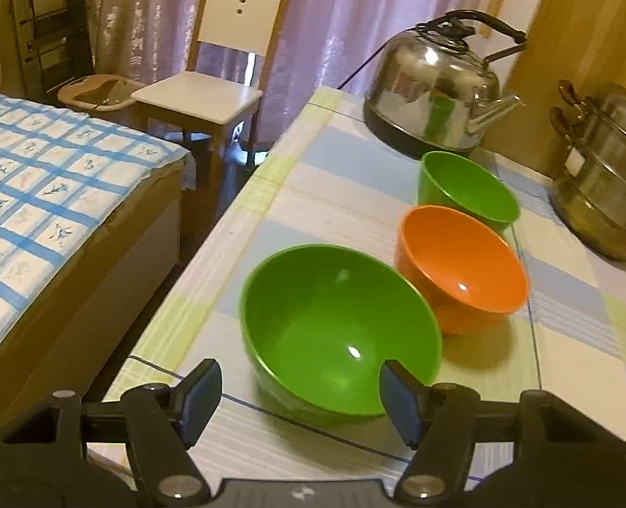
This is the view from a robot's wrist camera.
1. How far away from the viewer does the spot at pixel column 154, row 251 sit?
From the viewpoint of this photo, the spot at pixel column 154, row 251 is 116.2 centimetres away.
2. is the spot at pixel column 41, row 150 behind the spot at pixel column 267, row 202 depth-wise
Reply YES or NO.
YES
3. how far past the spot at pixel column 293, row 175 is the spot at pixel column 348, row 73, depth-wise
The range offset of the spot at pixel column 348, row 73 beyond the spot at pixel column 293, row 175 is 107.8 centimetres.
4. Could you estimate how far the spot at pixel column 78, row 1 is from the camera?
Measured from the camera, the spot at pixel column 78, row 1 is 162.8 centimetres away.
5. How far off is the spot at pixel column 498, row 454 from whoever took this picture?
Relative to the camera, the spot at pixel column 498, row 454 sits at a depth of 32.2 centimetres.
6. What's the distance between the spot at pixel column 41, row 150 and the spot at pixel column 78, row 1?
The spot at pixel column 78, row 1 lies at a distance from the spot at pixel column 41, row 150 of about 135.9 centimetres.
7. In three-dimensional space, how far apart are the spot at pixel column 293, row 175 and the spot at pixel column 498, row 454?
The segment joining the spot at pixel column 293, row 175 and the spot at pixel column 498, row 454 has a length of 42.8 centimetres.
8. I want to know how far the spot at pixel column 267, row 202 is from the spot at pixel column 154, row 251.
Measured point to point, the spot at pixel column 267, row 202 and the spot at pixel column 154, row 251 are 77.2 centimetres apart.
